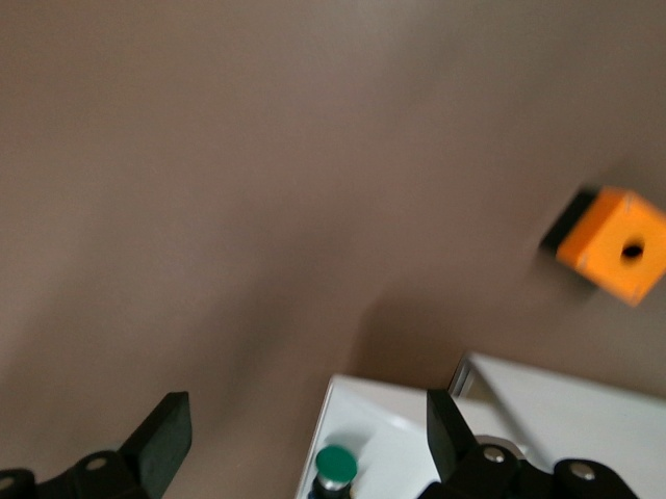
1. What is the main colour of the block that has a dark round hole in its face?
Orange
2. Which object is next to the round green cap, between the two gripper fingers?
A white, flat-surfaced object is next to the round green cap.
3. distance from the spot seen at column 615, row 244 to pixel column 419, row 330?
From the spot seen at column 615, row 244 to pixel column 419, row 330 it is 20.0cm.
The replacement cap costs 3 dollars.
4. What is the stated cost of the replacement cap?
The replacement cap costs 3 dollars.
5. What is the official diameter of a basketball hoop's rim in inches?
The rim of a regulation basketball hoop is 18 inches in diameter.
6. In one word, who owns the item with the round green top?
Unknown
